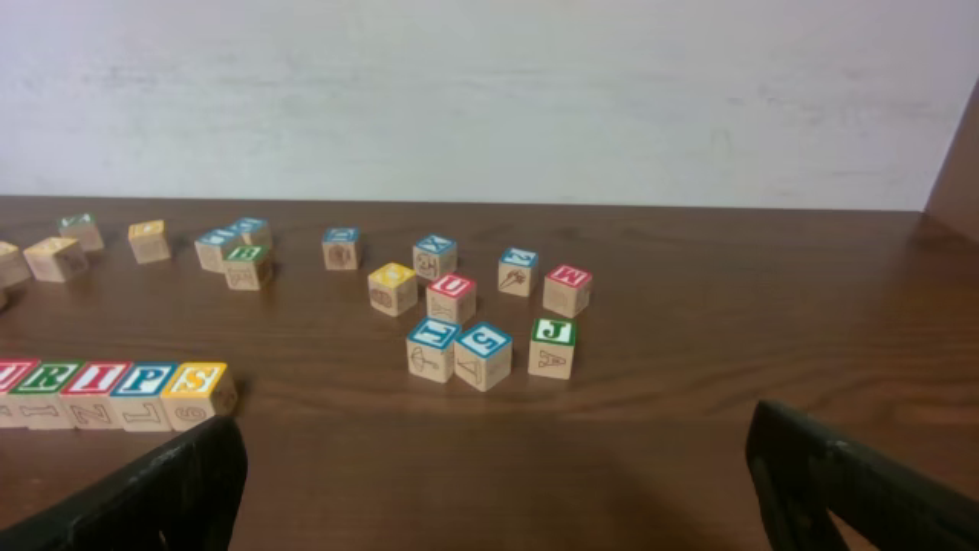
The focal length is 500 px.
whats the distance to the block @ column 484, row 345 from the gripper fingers My estimate: 24.4 cm.
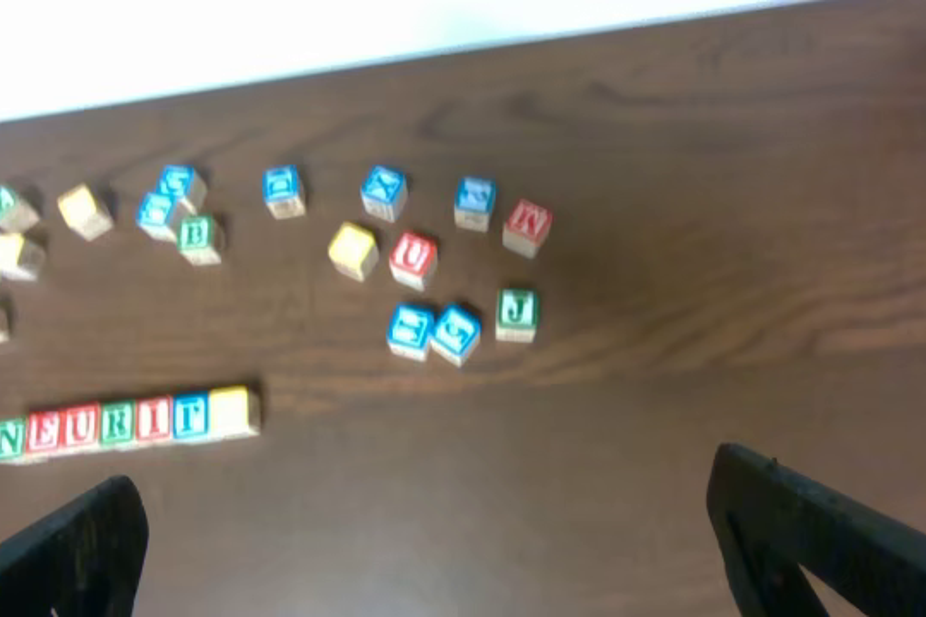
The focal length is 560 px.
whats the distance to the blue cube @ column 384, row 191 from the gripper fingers My estimate: 40.9 cm.
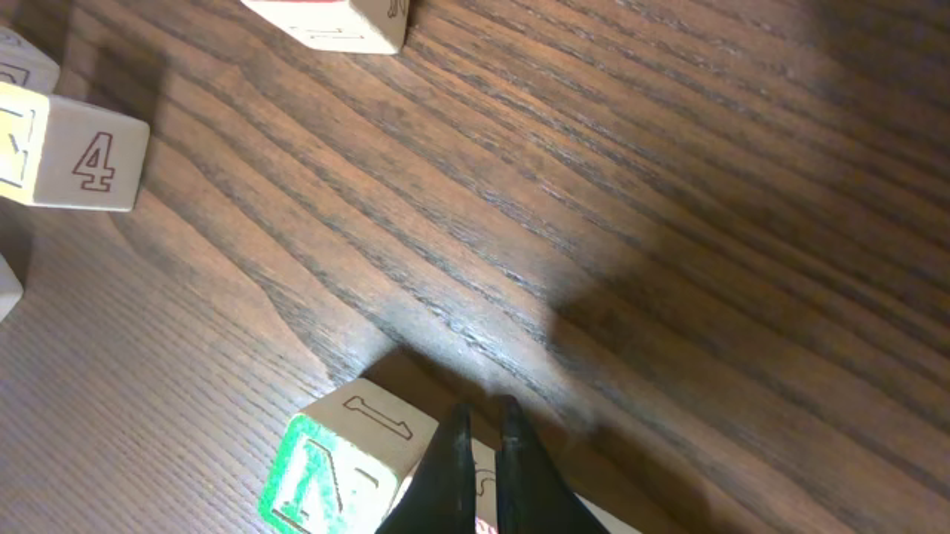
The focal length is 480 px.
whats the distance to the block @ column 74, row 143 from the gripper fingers My estimate: 13.8 cm.
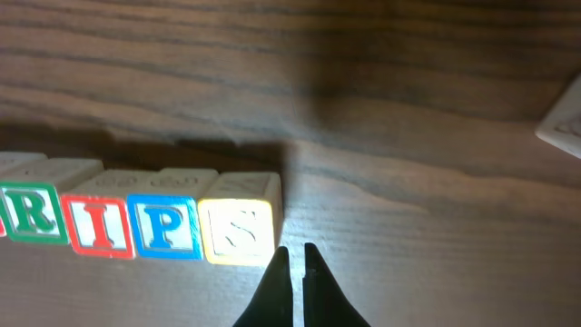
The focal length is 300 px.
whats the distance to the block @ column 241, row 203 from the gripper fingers My estimate: 3.3 cm.
